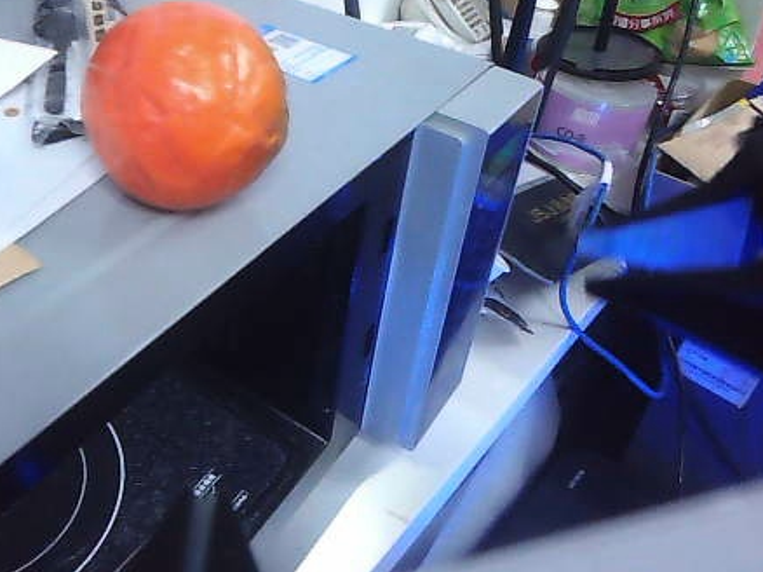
[request] In the camera view, which way is the orange at pixel (x=187, y=117) from the sticker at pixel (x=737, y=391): left or right?
[reply] Left
[request] If the robot picked up the orange at pixel (x=187, y=117) and set it down at the sticker, would the object move farther from the camera or closer to the camera?
[reply] Farther
[request] Does the orange at pixel (x=187, y=117) exceed the width that fits between gripper fingers opened to 6 cm? True or false?
[reply] True
[request] Quick one: in the image, is the sticker down or up from the orange at pixel (x=187, y=117)?
[reply] Down
